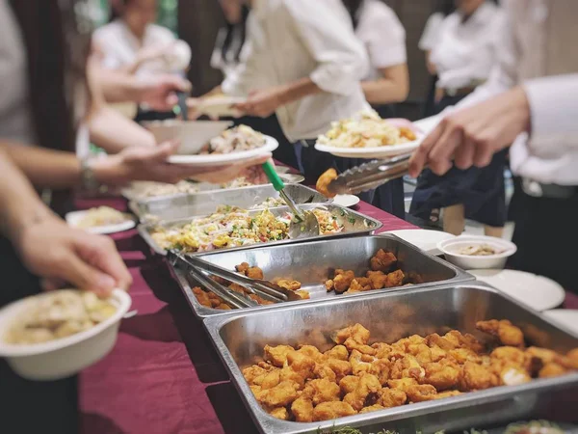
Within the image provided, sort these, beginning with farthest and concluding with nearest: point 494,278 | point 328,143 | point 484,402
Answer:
point 328,143 → point 494,278 → point 484,402

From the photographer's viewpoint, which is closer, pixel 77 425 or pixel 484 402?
pixel 77 425

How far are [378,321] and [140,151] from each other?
0.78 metres

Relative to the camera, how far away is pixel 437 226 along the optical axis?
1586 millimetres

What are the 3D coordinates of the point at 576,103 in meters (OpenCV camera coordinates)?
(0.42, -0.17, 0.82)

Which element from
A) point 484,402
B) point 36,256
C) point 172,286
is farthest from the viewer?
point 172,286

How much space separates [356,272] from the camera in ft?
5.58

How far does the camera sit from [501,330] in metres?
1.08

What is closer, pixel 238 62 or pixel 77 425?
pixel 77 425

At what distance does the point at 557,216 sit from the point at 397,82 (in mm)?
2295

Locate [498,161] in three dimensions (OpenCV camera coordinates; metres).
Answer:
(0.49, -0.13, 1.32)

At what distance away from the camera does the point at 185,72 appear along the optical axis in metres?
1.03

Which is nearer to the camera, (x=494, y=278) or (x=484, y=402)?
(x=484, y=402)

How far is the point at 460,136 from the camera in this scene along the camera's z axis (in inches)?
36.1

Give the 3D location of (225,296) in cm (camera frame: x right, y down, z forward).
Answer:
(-15, 19, 136)

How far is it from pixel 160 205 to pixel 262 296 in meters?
0.34

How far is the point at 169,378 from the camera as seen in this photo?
3.68 feet

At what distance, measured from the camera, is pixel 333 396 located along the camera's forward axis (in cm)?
112

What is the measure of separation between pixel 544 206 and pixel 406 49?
769 mm

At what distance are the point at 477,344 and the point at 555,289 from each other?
0.24 metres

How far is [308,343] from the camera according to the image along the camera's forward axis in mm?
1320

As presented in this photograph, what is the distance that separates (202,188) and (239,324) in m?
0.33

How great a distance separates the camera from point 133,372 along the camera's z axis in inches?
38.8
